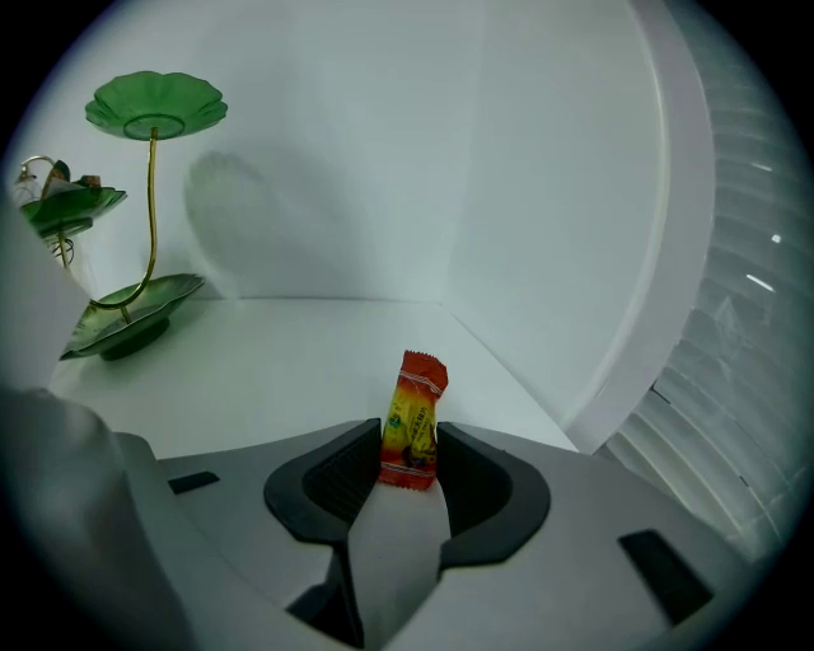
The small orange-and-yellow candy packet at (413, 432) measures 0.030 m across.
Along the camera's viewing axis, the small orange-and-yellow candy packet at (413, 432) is 0.103 m out.
